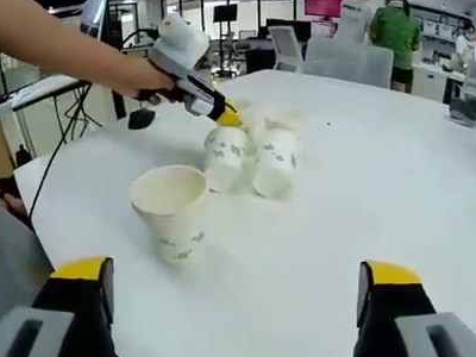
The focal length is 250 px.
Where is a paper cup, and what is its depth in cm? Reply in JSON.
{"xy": [226, 144], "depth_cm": 37.1}
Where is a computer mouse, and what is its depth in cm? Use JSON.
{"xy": [142, 118], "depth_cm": 62.0}
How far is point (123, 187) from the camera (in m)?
0.379
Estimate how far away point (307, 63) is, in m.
1.196
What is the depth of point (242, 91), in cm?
90.8
